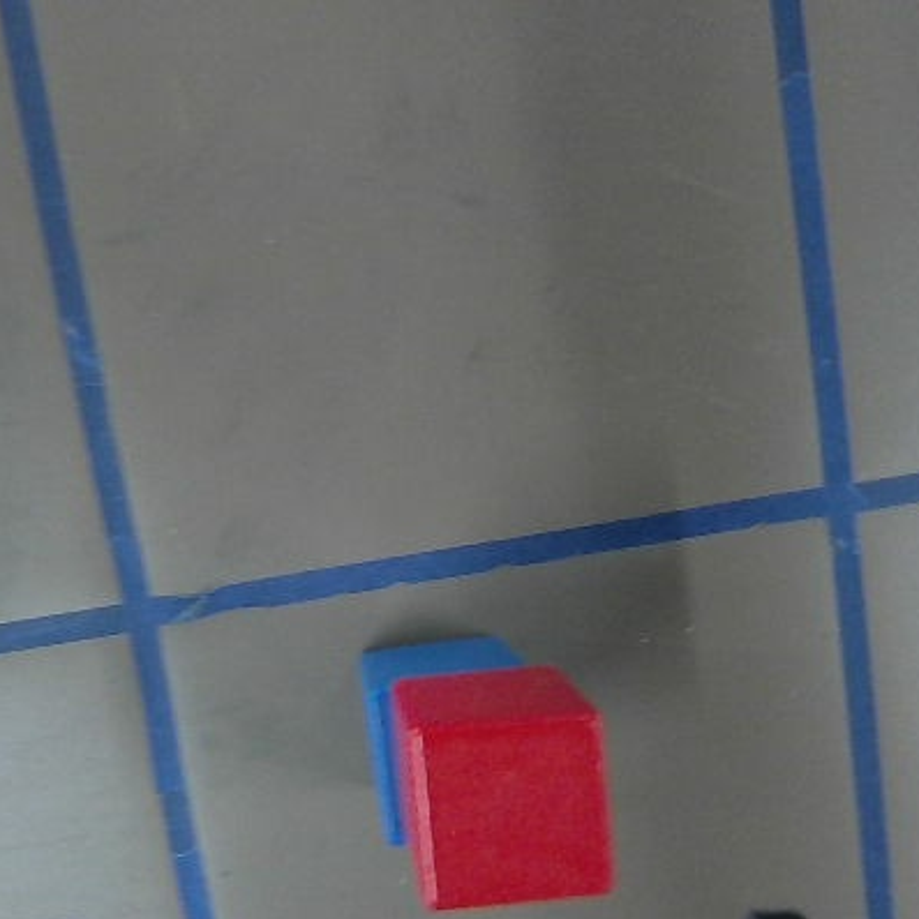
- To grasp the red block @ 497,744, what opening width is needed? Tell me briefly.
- 0.049 m, roughly.
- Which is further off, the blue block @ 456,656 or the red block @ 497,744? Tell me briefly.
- Farther: the blue block
